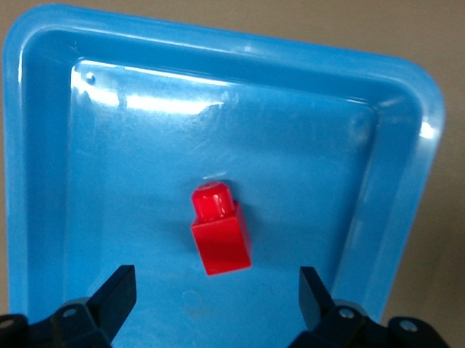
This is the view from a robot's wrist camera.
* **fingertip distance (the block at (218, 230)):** 3.3 cm
